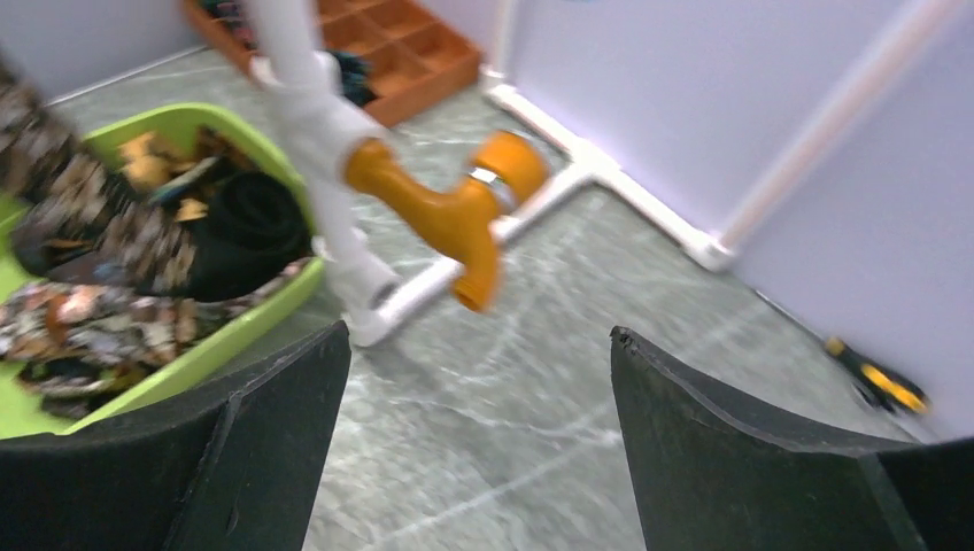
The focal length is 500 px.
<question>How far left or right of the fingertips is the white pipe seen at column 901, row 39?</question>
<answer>Right by 30.0 centimetres</answer>
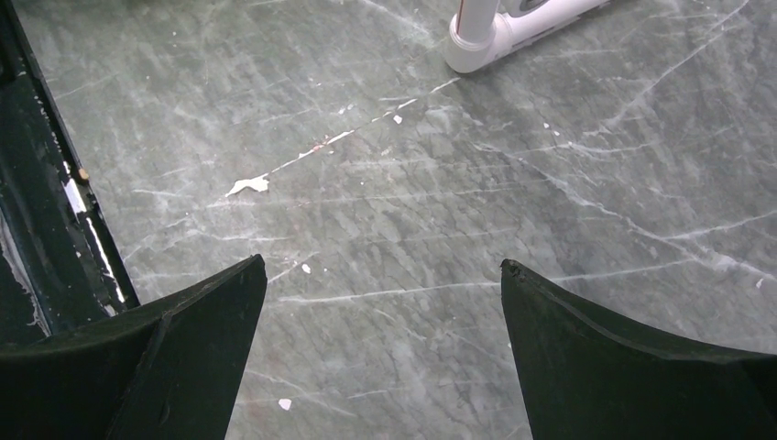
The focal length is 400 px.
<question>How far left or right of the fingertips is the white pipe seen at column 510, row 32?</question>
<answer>Right by 9.3 centimetres</answer>
